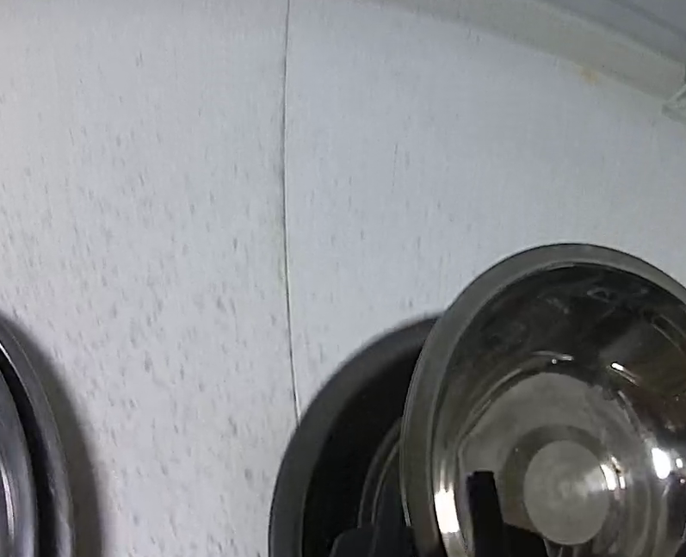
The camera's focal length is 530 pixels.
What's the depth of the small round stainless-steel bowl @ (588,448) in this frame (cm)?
Roughly 15.3 centimetres from the viewpoint.
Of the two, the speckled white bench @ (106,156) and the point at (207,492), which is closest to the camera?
Pretty sure it's the point at (207,492).
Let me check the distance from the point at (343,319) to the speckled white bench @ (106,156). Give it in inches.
Around 6.8 inches.
